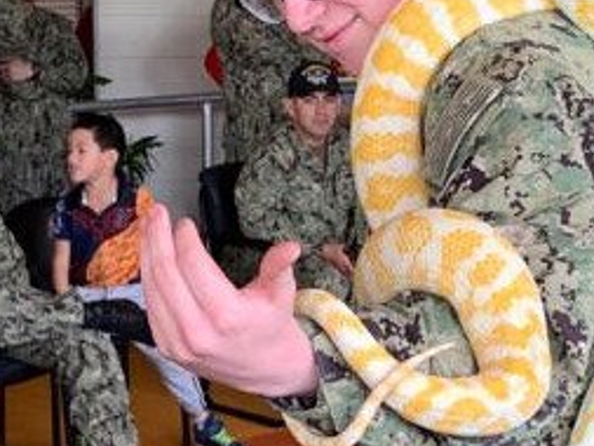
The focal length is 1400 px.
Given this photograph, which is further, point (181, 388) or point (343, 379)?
point (181, 388)

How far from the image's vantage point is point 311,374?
3.08 ft

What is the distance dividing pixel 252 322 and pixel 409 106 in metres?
0.35

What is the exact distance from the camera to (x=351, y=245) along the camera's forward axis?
562cm

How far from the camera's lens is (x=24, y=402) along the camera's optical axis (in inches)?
230

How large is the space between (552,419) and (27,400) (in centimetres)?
508

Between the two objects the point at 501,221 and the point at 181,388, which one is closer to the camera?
the point at 501,221

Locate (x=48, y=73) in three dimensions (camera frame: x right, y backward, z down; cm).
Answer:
(-120, -666, -72)

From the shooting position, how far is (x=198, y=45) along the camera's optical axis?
8195 mm

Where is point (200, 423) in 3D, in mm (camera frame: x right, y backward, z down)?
(-348, -5063, 724)

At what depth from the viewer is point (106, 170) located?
5.01 meters

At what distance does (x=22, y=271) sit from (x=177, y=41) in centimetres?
350

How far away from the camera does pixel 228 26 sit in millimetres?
6510

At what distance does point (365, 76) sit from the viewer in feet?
3.88

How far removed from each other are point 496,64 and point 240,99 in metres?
5.70

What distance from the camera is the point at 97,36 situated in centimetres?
768

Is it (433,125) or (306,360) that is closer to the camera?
(306,360)

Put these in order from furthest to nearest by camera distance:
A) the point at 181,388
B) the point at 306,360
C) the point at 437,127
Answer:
the point at 181,388
the point at 437,127
the point at 306,360

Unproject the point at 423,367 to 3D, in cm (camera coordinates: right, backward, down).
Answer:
(9, -96, 10)

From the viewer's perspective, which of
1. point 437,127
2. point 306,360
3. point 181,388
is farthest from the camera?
point 181,388

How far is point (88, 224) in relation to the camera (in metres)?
5.06

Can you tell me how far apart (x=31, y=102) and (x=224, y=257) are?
1618mm

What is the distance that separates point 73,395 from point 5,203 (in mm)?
2329
